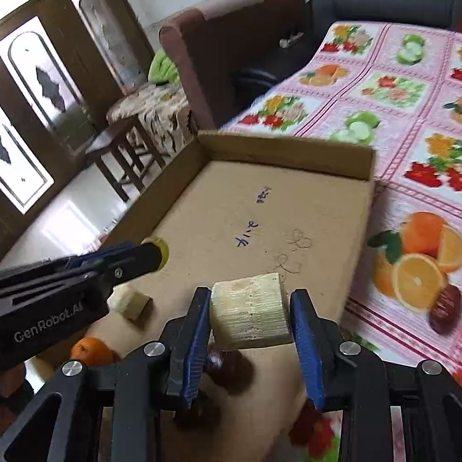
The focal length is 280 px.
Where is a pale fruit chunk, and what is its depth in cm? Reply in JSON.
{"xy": [248, 309], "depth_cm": 11.1}
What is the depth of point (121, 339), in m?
0.204
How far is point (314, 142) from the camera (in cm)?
24.7
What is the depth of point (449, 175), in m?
0.218
